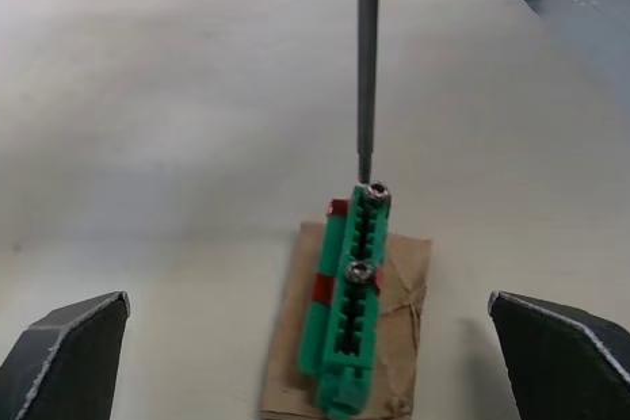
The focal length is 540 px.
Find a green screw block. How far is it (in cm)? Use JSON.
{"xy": [336, 351], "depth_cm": 9.9}
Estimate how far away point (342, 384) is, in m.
0.10
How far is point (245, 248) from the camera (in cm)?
12.4
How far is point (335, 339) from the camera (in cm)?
10.0
